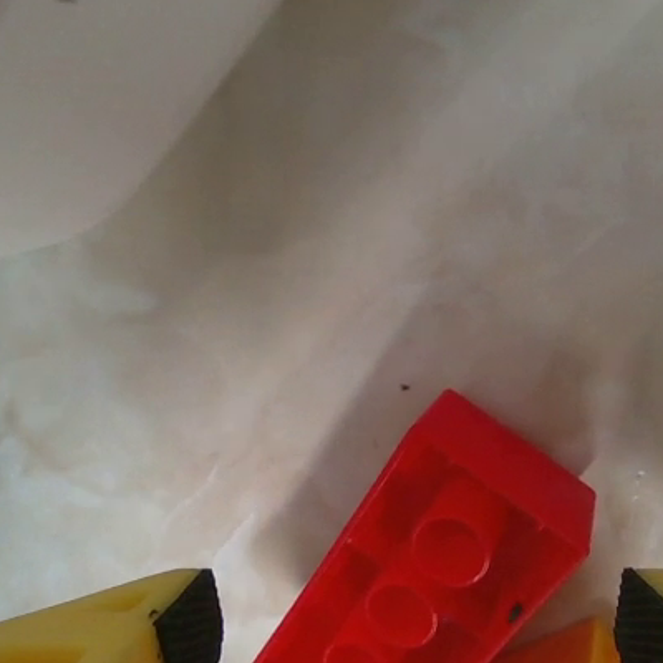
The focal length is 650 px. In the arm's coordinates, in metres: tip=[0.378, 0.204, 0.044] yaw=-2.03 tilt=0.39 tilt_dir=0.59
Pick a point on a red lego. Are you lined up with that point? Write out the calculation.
Red lego: at (433, 564)
Going straight down, the gripper lands at: (442, 563)
Offset right in the picture ≈ -0.001 m
Offset up in the picture ≈ 0.000 m
Picture right, in the arm's axes = (cos(yaw), sin(yaw)) = (cos(-2.03), sin(-2.03)) = (-0.443, -0.896)
Picture up, in the arm's axes = (-sin(yaw), cos(yaw)) = (0.896, -0.443)
Move = offset right × picture right + offset up × picture up = -0.001 × (-0.443, -0.896) + 0.000 × (0.896, -0.443) = (0.000, 0.001) m
Goal = tip + move = (0.378, 0.204) + (0.000, 0.001) = (0.378, 0.205) m
Distance to move = √(0.000² + 0.001²) = 0.001 m
Lined up (within 0.02 m)? 0.001 < 0.02, so yes
